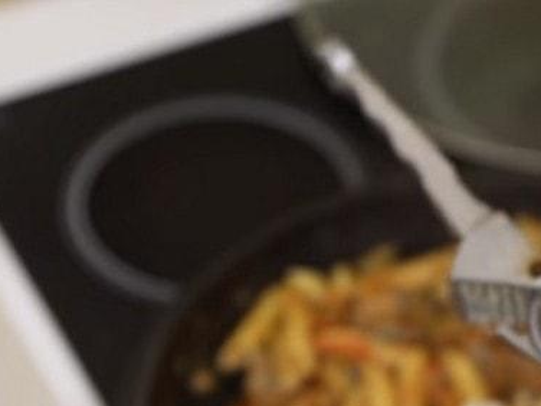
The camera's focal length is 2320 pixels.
The electric stove burner ring near column 176, row 120, length end to end? Answer in metres. Roughly is fine. -> ~0.14 metres
Which is nearest the camera out of the electric stove burner ring near column 176, row 120 and the garlic press handle near column 405, row 138? -> the garlic press handle
What's the camera's distance to the metal garlic press? Answer in metres. Roughly is fine. -> ~0.87 metres
